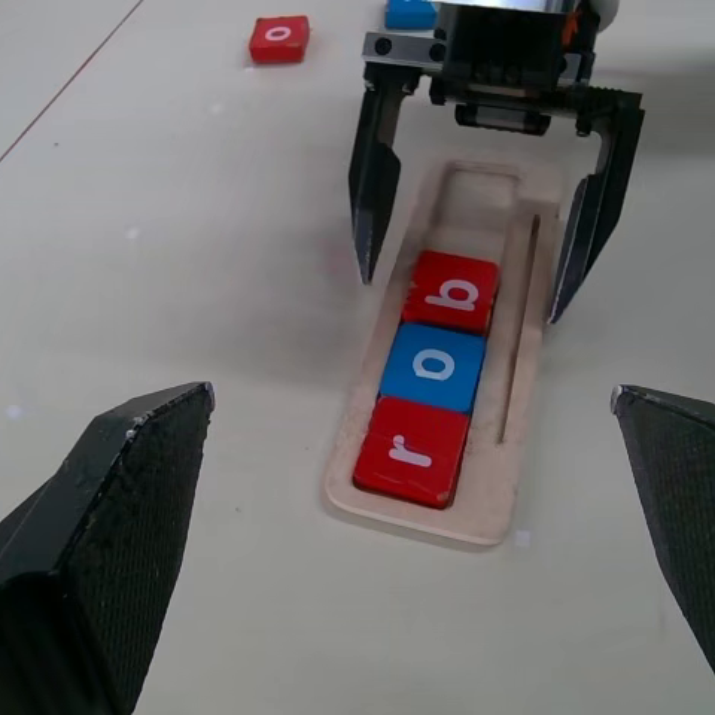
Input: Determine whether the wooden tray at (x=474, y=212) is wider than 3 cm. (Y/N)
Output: Y.
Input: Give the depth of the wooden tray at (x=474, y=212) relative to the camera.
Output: 24.3 cm.
